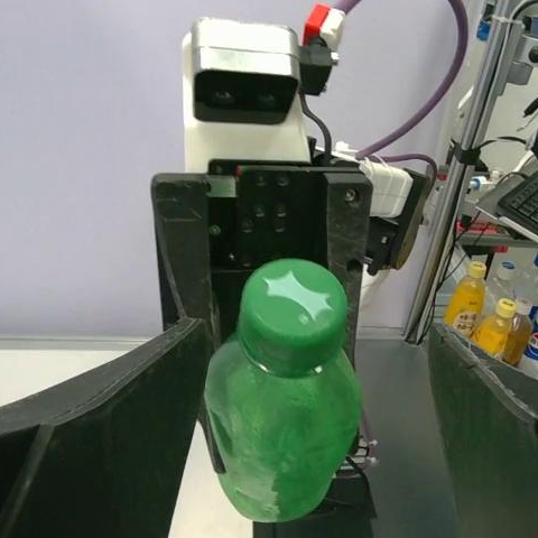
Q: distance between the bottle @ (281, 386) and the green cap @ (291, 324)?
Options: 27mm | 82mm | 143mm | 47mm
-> 27mm
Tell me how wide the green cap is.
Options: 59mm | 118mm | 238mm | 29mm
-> 29mm
